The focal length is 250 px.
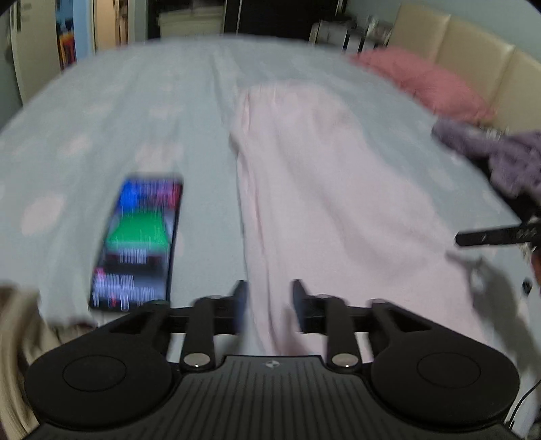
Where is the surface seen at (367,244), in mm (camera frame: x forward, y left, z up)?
(264, -105, -21)

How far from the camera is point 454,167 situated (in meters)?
0.483

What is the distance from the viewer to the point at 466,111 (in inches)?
30.19

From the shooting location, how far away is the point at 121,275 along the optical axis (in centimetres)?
19.2

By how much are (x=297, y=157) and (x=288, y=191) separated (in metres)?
0.079

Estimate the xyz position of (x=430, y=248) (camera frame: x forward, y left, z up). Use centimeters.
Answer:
(28.4, -20.9, -2.9)

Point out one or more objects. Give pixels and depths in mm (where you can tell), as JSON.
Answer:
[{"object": "pink pillow", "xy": [423, 81], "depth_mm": 820}, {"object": "pale pink garment", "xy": [321, 190], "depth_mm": 324}, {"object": "cream headboard", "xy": [473, 51]}, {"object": "phone", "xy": [139, 240], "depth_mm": 217}, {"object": "light blue spotted bedsheet", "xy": [118, 118], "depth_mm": 380}]

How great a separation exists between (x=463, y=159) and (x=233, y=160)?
2.051 ft

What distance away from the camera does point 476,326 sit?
0.218m

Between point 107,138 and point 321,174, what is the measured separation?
13.83 inches

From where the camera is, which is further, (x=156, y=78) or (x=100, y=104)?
(x=156, y=78)

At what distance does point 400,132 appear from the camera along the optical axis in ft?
1.734

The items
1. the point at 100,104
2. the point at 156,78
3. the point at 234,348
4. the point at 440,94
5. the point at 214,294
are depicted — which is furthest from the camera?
the point at 440,94

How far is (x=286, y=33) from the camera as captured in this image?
1.796 metres

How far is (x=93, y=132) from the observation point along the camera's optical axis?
346mm

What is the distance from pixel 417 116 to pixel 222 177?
0.708m

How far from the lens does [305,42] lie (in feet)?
6.142

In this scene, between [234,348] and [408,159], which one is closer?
[234,348]
